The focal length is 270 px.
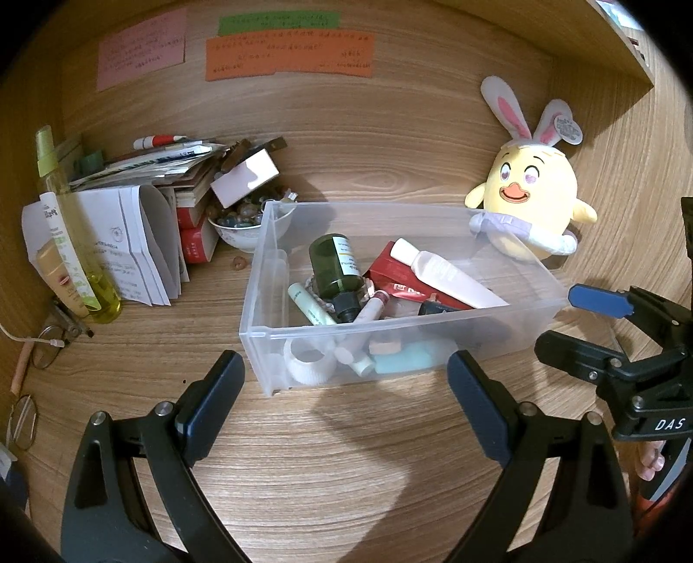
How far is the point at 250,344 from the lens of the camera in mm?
133

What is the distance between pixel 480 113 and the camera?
307 mm

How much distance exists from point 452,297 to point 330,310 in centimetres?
11.1

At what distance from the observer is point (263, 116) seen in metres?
0.274

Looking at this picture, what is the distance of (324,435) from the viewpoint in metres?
0.159

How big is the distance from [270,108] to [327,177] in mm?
124

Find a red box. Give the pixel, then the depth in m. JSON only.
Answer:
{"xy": [390, 271], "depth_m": 0.249}

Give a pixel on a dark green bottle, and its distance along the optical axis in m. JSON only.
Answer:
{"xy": [336, 266], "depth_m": 0.223}

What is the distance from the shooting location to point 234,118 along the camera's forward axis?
26.6 centimetres

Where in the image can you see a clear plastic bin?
(260,277)

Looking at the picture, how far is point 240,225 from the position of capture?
259 mm

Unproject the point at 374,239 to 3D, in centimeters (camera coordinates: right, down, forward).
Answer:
(3.1, -4.4, 28.9)

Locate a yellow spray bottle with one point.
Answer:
(69, 225)

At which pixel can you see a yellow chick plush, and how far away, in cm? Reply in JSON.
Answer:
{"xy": [533, 195], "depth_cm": 26.5}

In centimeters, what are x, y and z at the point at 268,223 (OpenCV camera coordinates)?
(-6.6, -4.8, 21.7)

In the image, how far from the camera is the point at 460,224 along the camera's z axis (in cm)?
29.3

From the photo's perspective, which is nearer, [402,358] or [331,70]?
[402,358]

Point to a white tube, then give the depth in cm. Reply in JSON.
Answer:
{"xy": [446, 273], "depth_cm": 23.6}

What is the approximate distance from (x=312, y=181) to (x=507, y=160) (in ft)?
0.912

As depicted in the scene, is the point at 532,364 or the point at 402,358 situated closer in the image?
the point at 402,358

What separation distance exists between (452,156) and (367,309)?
0.294 meters

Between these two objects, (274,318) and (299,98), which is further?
(299,98)

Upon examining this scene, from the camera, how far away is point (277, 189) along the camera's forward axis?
31.1cm
